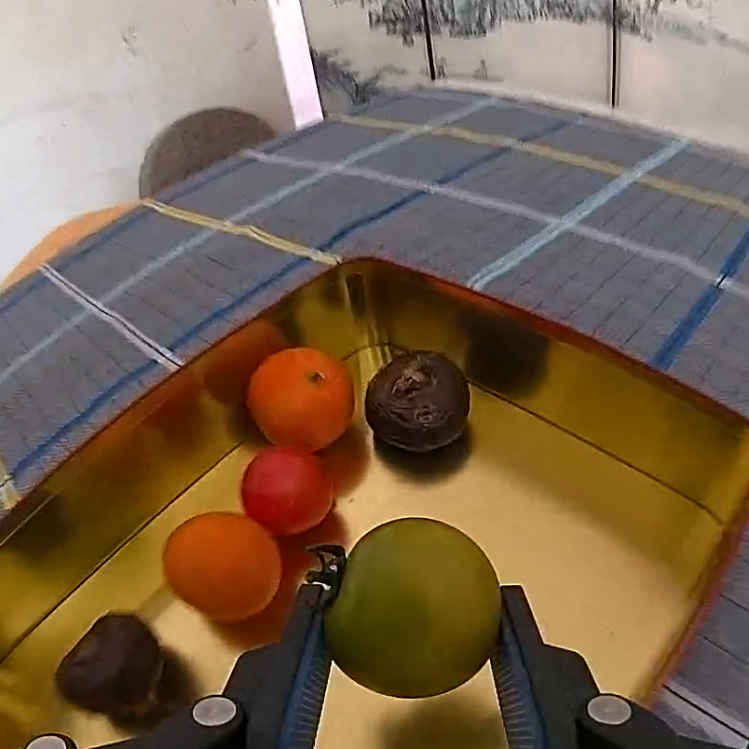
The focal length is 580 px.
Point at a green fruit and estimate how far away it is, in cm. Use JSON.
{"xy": [412, 619], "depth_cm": 10.1}
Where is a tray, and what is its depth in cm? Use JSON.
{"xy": [603, 484], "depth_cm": 19.5}
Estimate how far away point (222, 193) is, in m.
0.418
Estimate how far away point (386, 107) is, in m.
0.525
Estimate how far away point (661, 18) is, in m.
0.696
